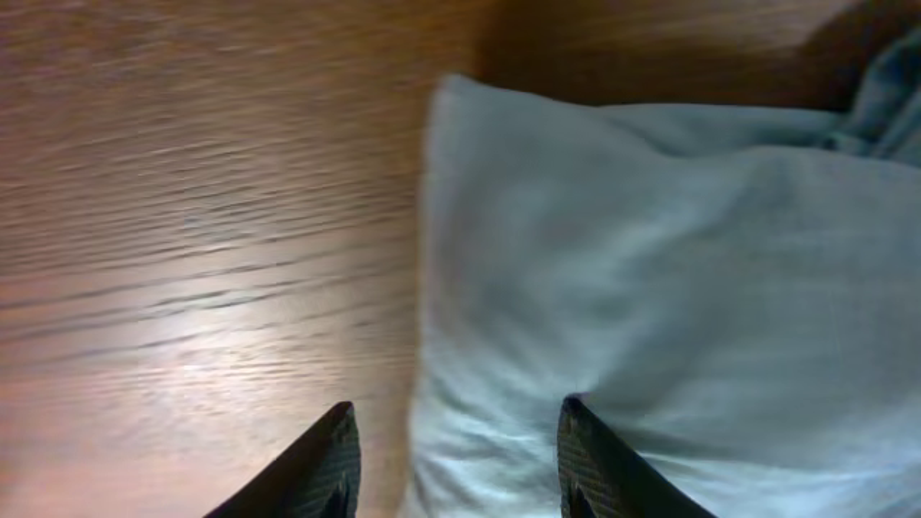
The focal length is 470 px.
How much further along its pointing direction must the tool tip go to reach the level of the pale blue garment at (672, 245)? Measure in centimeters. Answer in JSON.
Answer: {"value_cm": 3.6}
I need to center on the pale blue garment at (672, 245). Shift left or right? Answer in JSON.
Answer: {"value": "right"}
